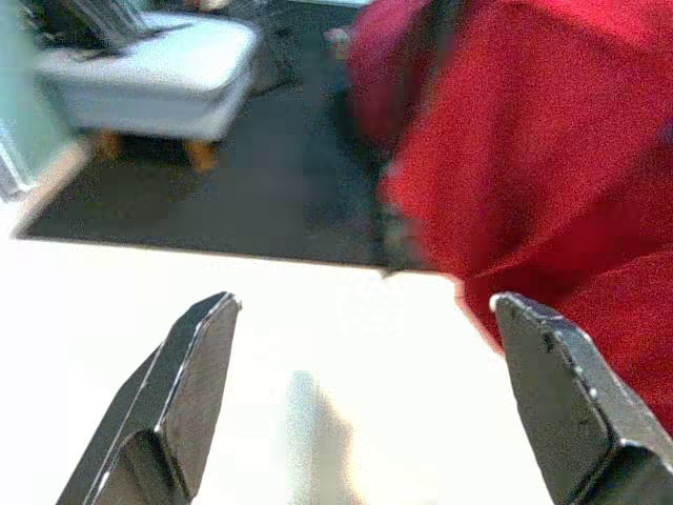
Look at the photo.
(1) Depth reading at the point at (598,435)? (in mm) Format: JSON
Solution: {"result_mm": 68}
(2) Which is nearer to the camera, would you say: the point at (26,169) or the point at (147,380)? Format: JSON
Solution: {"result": "point at (147,380)"}
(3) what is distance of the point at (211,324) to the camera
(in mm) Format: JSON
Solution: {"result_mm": 90}
